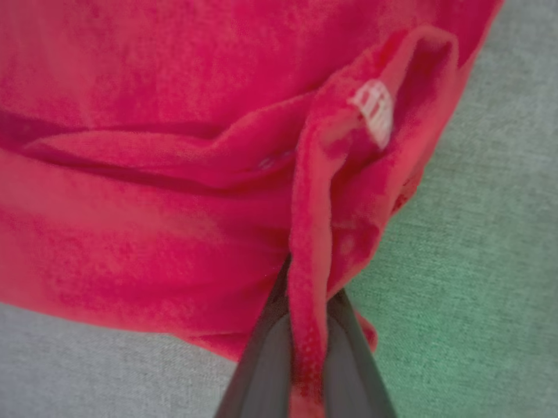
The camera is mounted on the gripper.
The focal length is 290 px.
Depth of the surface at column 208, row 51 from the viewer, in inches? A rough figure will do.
About 4 in from the camera.
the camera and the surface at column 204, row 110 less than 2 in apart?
No
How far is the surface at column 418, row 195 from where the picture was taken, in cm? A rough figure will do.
Estimated at 9 cm.
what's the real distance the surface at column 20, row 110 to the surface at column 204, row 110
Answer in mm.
Roughly 74 mm in a straight line.
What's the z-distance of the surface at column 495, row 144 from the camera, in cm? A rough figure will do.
About 8 cm from the camera.
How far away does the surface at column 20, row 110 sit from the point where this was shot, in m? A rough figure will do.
0.11 m.
